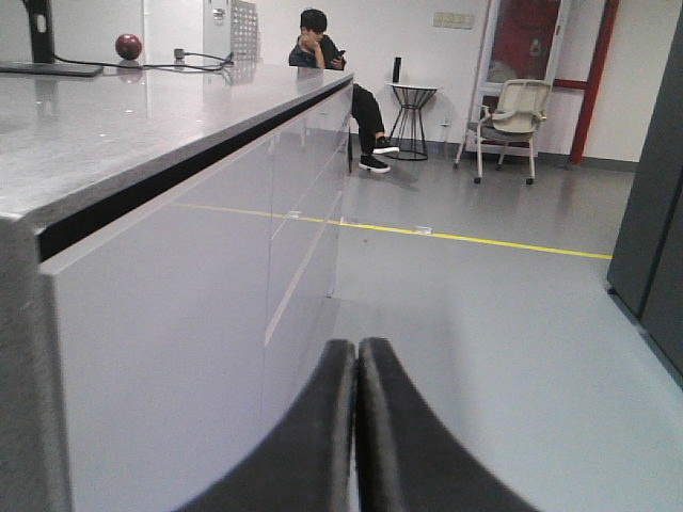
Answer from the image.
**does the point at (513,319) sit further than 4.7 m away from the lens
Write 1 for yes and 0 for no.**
0

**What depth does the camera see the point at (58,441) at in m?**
0.354 m

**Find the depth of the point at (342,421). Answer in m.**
0.083 m

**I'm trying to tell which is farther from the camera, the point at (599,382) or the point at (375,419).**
the point at (599,382)

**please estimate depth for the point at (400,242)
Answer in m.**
3.007 m

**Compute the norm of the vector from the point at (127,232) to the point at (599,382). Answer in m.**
1.862 m

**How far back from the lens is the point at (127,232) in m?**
0.420 m

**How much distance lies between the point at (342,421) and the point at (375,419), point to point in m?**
0.007 m

